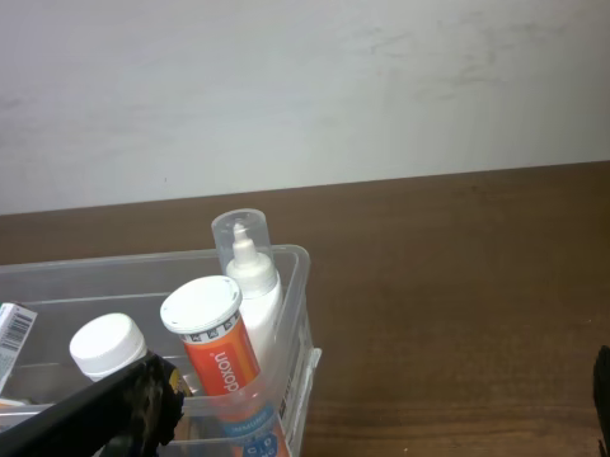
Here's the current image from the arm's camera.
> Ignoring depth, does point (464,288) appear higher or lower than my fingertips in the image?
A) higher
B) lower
A
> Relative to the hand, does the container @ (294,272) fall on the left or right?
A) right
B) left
B
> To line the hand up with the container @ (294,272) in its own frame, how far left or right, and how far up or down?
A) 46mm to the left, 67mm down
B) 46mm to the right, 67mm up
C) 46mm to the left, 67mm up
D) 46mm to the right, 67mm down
A
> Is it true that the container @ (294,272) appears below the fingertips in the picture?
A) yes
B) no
B
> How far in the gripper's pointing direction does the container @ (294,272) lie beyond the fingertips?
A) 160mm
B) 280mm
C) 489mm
A
